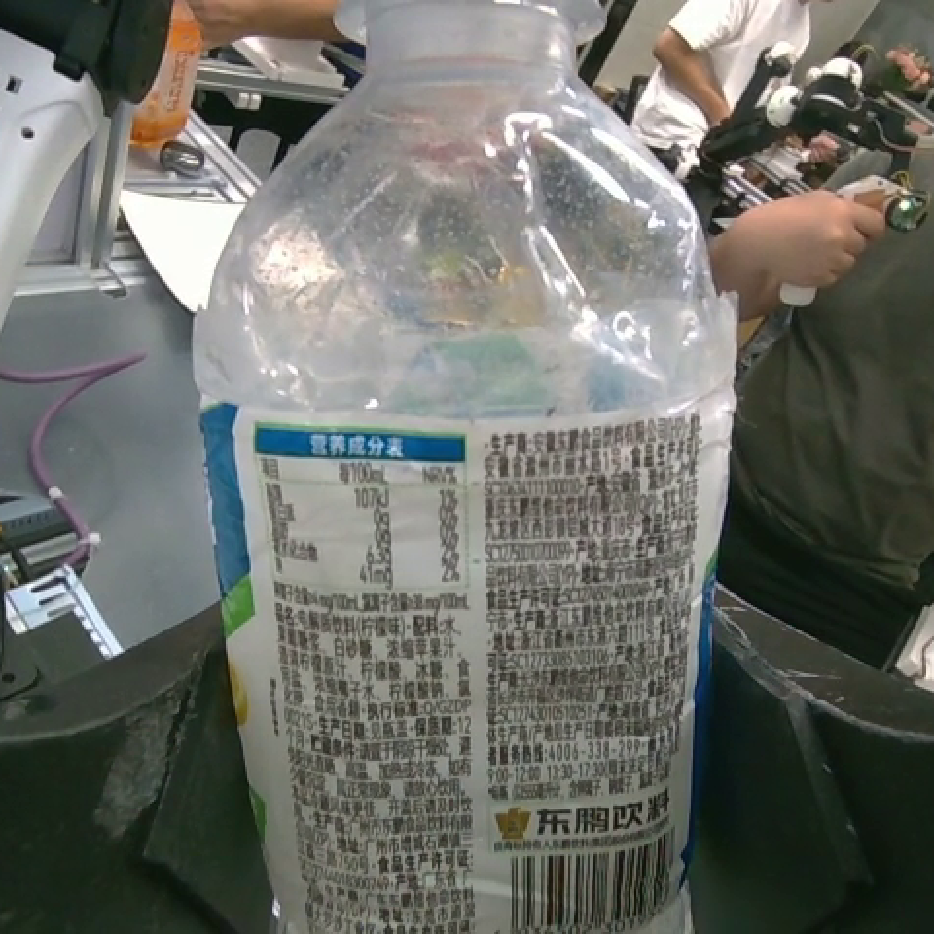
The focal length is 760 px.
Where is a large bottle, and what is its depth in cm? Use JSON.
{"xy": [466, 331], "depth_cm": 7.8}
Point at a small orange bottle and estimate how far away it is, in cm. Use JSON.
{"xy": [162, 115], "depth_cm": 88.6}
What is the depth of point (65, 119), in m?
0.378
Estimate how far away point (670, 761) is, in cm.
8.9
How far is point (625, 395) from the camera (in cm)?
7.8
